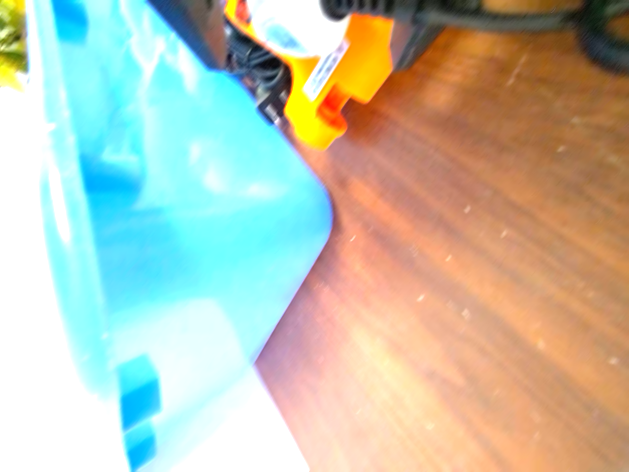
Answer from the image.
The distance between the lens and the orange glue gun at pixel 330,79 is 12 centimetres.
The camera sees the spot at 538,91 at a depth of 9 centimetres.
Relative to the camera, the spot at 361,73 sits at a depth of 11 centimetres.
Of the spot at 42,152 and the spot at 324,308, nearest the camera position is the spot at 42,152.
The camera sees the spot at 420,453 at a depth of 15 centimetres.
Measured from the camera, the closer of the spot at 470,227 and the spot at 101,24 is the spot at 470,227.
